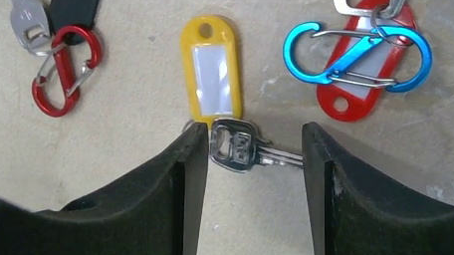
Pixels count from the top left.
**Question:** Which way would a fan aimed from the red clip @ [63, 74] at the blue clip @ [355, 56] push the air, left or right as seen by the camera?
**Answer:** right

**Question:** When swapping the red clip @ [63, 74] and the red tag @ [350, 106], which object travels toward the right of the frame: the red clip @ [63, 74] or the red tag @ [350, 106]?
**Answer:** the red clip

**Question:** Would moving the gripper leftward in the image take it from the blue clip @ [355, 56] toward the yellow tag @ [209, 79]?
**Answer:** yes

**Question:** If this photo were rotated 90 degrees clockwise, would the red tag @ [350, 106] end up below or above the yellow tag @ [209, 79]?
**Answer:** below

